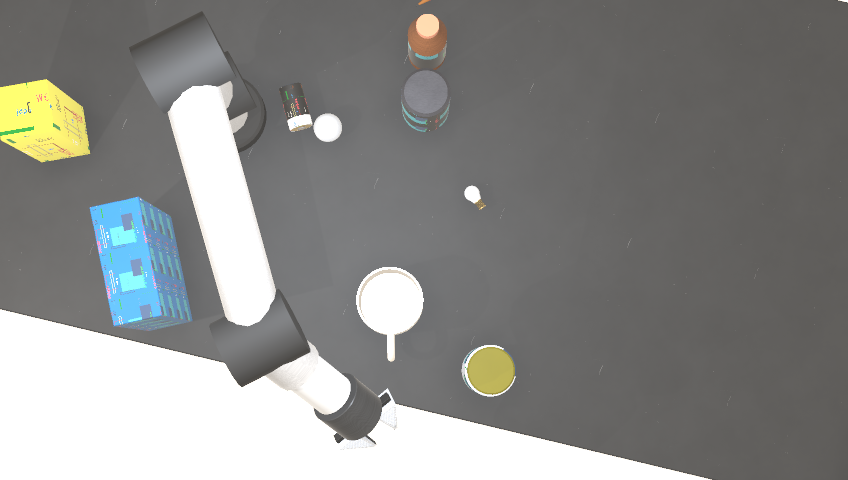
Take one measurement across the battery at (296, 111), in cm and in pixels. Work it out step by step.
Real span ~ 6.6 cm
Edge pixels: (289, 84), (301, 129)
Span in the image = sqrt((301 - 289)**2 + (129 - 84)**2) = 47 px
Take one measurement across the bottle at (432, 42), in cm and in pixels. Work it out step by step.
Real span ~ 5.1 cm
Edge pixels: (408, 42), (446, 42)
Span in the image = 446 - 408 = 38 px
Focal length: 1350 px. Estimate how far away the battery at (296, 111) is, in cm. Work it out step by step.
Distance = focal length * real span / span in the image = 1350 * 6.6 / 47 = 189.6 cm
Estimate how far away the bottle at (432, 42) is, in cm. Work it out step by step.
Distance = focal length * real span / span in the image = 1350 * 5.1 / 38 = 181.2 cm
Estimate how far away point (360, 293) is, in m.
1.837
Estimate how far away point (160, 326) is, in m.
1.842
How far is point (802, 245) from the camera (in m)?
1.896
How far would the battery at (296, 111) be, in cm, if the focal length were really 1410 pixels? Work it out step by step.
Distance = focal length * real span / span in the image = 1410 * 6.6 / 47 = 198.0 cm
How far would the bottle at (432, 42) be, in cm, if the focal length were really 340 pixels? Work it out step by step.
Distance = focal length * real span / span in the image = 340 * 5.1 / 38 = 45.6 cm
